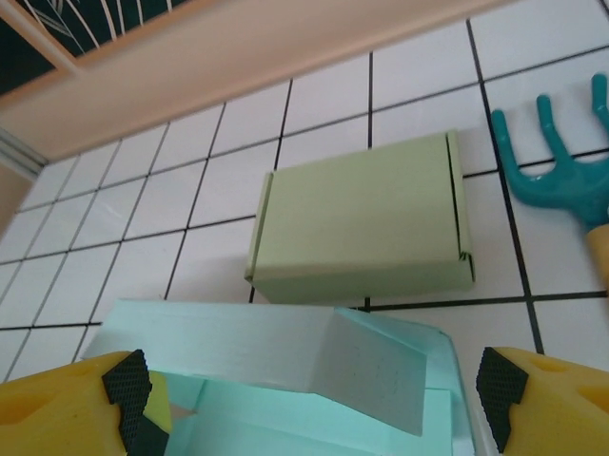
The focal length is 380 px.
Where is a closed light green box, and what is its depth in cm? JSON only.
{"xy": [362, 228], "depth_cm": 25.1}
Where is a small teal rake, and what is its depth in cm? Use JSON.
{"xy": [561, 157], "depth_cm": 25.1}
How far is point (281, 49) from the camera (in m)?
0.47
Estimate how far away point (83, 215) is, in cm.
51.1
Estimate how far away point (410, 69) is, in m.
0.37
